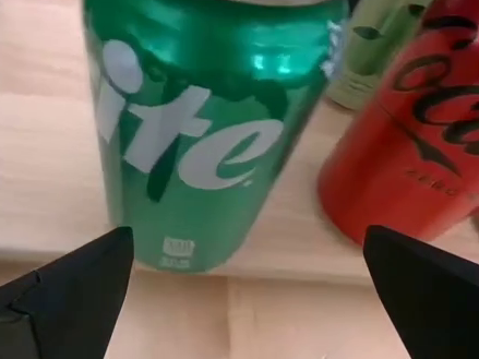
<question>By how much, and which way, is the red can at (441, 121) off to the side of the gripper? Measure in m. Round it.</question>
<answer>My estimate is 0.06 m right.</answer>
